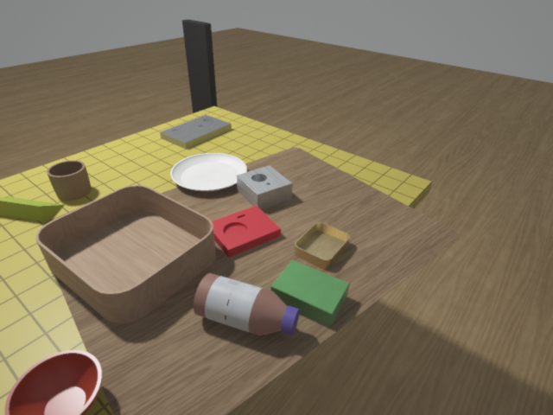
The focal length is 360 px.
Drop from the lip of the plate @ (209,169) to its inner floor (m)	0.012
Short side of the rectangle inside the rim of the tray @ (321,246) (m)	0.058
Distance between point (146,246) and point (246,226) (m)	0.154
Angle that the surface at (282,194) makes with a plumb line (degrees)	0
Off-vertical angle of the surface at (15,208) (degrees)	0
